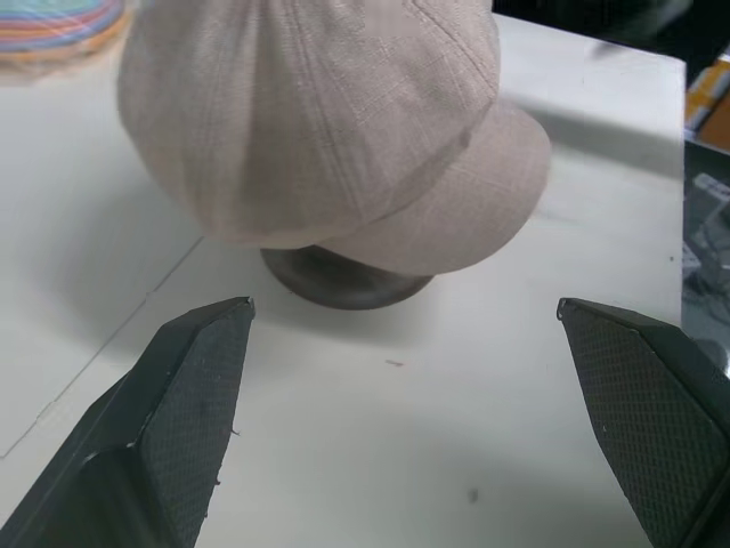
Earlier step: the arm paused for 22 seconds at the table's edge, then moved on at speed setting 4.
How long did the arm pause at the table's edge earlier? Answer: 22 seconds
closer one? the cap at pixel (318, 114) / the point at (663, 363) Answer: The point at (663, 363), I think.
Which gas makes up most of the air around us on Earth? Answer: Nitrogen
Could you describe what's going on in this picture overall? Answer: A light beige cap with a short brim sits over a dark, round-based object on a worn white tabletop. Two dark, textured gripper fingers reach in from the lower corners, and something with colourful stripes is partly visible at the top left.
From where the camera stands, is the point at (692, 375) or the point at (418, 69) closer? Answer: The point at (692, 375).
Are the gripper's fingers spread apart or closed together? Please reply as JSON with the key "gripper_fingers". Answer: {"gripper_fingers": "spread apart"}
